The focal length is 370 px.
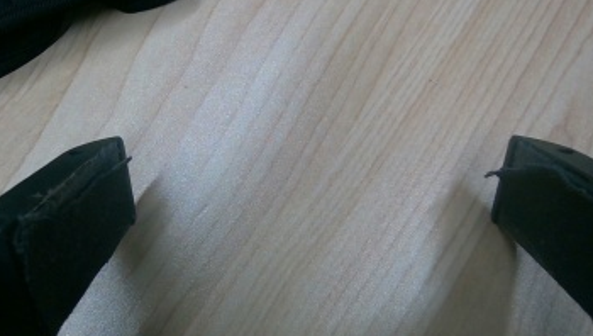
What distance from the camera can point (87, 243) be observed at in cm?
6.6

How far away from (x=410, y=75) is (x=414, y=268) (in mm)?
57

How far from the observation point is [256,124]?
0.10 meters

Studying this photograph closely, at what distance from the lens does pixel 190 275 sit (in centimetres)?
9.0

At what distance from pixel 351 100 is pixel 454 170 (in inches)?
1.36

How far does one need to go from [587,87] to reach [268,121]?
9.7cm

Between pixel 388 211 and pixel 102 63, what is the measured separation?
0.10 meters

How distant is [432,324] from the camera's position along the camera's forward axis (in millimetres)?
87

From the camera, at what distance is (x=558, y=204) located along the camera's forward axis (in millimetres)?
69

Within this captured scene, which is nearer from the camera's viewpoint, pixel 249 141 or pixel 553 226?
pixel 553 226

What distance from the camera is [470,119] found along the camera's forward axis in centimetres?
10.7

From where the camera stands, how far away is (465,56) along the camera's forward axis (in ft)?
0.38

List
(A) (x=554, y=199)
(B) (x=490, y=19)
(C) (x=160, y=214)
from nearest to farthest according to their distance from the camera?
(A) (x=554, y=199) < (C) (x=160, y=214) < (B) (x=490, y=19)

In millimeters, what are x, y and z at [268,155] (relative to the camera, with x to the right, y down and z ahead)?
(-8, -4, 101)

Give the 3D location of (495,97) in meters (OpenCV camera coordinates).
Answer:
(0.059, -0.021, 0.110)

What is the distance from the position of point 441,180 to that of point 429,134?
0.045 ft

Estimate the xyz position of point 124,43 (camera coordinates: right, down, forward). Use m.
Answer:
(-0.055, -0.040, 0.114)

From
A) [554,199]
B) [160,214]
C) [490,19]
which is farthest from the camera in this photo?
[490,19]

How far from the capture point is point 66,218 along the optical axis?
0.06 metres

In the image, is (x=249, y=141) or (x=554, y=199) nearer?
(x=554, y=199)

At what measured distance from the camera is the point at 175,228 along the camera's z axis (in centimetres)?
9.4

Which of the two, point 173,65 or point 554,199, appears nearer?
point 554,199
